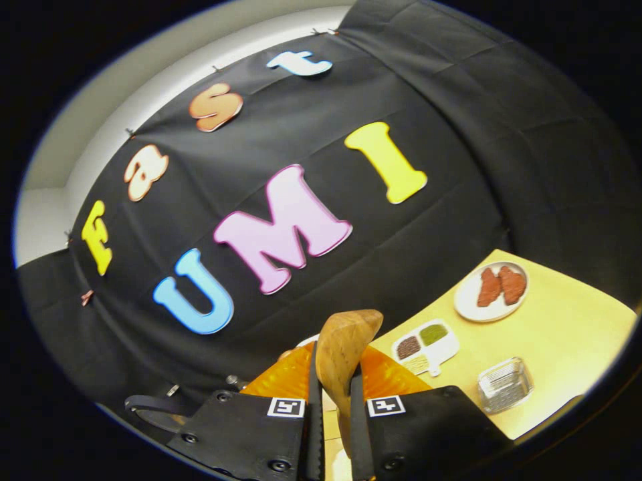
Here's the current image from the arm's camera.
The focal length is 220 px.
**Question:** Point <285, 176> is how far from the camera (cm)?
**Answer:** 63.8 cm.

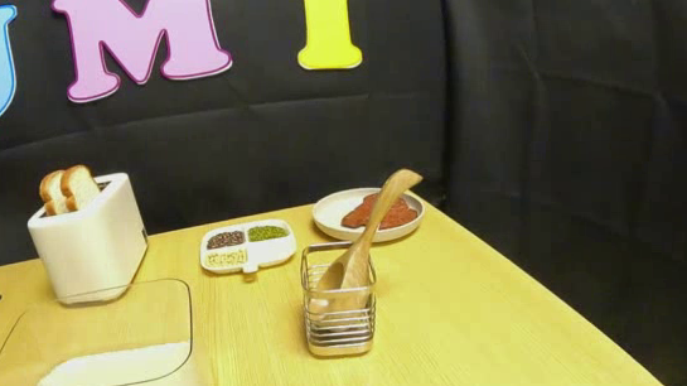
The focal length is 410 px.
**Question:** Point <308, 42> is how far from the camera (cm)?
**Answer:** 91.3 cm.

